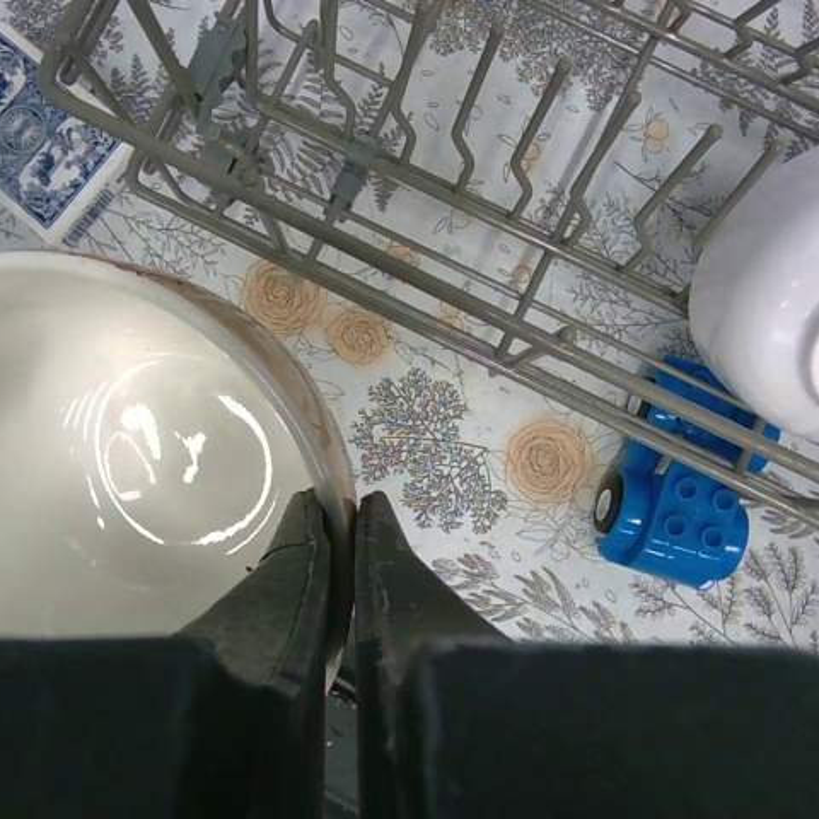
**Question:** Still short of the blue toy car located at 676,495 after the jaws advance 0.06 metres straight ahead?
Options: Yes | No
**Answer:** Yes

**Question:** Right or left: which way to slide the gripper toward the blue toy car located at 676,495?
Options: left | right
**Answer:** right

